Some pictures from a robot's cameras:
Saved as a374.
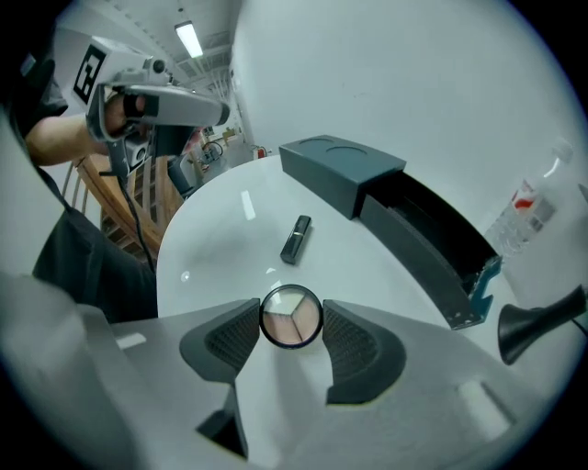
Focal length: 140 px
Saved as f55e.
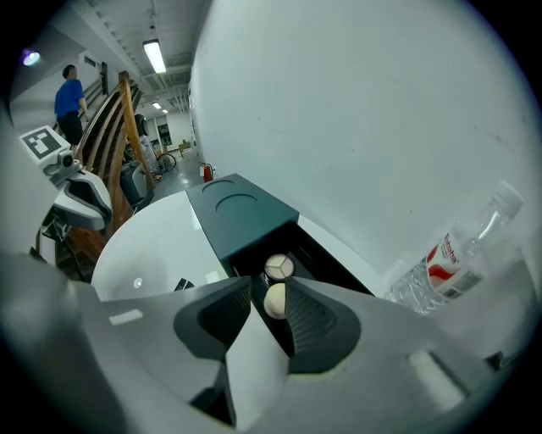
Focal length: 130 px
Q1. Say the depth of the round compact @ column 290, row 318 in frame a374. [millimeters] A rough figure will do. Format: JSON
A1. {"value_mm": 99}

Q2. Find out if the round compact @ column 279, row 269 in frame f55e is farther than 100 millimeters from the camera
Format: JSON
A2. {"value": true}

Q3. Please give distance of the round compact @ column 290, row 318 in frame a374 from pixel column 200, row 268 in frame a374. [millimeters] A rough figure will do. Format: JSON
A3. {"value_mm": 172}

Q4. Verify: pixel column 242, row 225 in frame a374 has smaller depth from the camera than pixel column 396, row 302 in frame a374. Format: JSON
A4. {"value": false}

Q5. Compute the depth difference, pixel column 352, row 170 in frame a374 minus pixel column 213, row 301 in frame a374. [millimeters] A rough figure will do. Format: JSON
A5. {"value_mm": 29}

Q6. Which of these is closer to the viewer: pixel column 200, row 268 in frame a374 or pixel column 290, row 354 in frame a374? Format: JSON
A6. {"value": "pixel column 290, row 354 in frame a374"}

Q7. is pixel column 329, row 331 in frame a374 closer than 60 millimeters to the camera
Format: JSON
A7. {"value": false}

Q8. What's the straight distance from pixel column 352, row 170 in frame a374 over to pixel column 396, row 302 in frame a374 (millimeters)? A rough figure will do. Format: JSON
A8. {"value_mm": 185}

